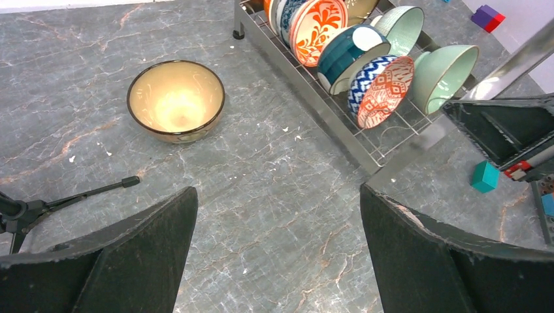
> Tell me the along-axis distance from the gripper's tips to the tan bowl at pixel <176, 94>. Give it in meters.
The forward offset of the tan bowl at pixel <176, 94> from the gripper's fingertips along the tool axis is 0.271 m.
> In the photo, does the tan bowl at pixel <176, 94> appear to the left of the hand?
yes
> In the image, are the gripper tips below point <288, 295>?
No.
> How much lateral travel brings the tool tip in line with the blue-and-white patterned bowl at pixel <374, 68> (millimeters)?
The TCP must translate sideways to align with the blue-and-white patterned bowl at pixel <374, 68>, by 128 mm right.
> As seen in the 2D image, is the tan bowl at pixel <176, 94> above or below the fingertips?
In the 2D image, the tan bowl at pixel <176, 94> is above the fingertips.
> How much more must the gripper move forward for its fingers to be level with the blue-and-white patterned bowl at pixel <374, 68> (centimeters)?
For the fingertips to be even with the blue-and-white patterned bowl at pixel <374, 68>, the arm must advance 25.1 cm.
